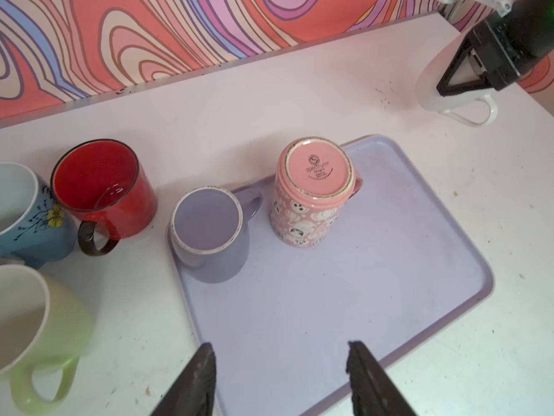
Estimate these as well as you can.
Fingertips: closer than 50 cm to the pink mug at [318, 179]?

Yes

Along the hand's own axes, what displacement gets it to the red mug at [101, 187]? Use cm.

Left 23.3 cm, down 6.5 cm, forward 27.9 cm

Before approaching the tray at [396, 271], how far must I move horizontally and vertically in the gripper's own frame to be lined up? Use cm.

Right 15.7 cm, down 16.4 cm

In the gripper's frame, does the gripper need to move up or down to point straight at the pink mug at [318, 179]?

Down

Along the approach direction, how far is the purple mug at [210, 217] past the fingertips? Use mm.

Approx. 199 mm

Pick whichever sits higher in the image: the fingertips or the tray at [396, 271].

The tray at [396, 271]

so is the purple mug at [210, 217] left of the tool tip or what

Yes

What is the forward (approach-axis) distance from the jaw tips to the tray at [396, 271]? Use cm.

Approx. 23.7 cm

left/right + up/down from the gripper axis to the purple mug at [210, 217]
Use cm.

Left 7.2 cm, down 6.2 cm

